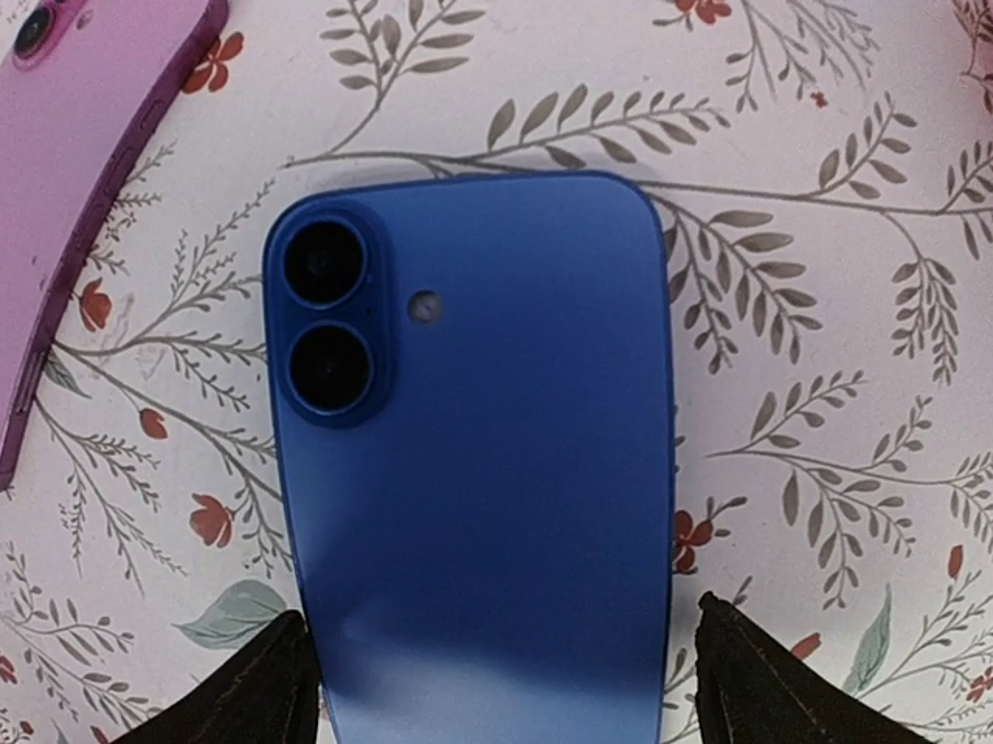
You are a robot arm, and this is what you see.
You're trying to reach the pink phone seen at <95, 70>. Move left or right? From what I can see, left.
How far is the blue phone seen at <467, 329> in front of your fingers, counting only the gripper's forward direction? 1.6 cm from the fingertips.
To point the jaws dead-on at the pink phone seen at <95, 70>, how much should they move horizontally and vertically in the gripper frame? Move 9.5 cm to the left and 11.4 cm up.
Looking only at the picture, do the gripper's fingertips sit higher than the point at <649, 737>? Yes.
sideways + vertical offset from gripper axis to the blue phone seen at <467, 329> In the tool frame, pointing the fingers straight at the blue phone seen at <467, 329> calls for a shift of 0.6 cm to the left and 5.7 cm up.
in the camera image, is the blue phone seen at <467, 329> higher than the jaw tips Yes.
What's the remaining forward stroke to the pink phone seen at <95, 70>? Still 4.4 cm.
